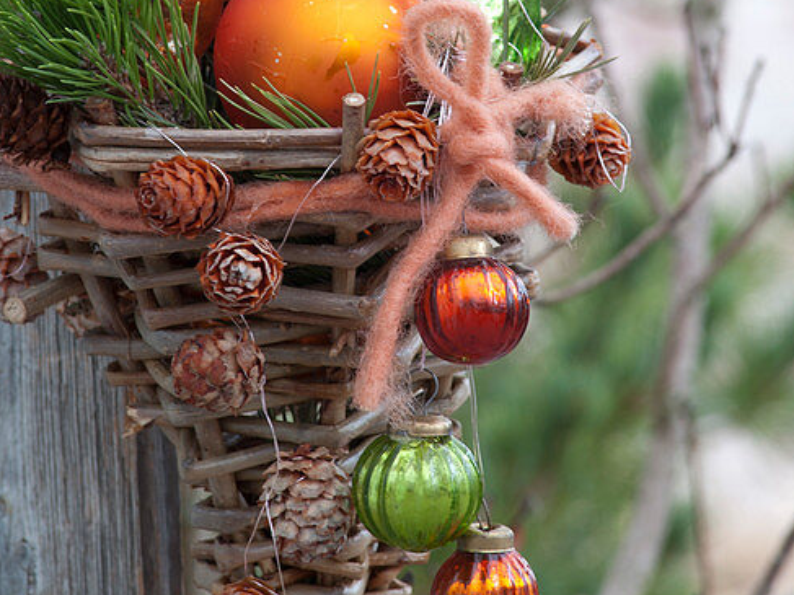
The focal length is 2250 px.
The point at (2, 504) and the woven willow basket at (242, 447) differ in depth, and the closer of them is the woven willow basket at (242, 447).
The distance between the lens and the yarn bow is 26.7 inches.
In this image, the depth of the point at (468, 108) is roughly 26.6 inches.
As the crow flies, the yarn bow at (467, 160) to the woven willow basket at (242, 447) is 4.8 inches.
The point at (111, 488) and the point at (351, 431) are 6.7 inches apart.
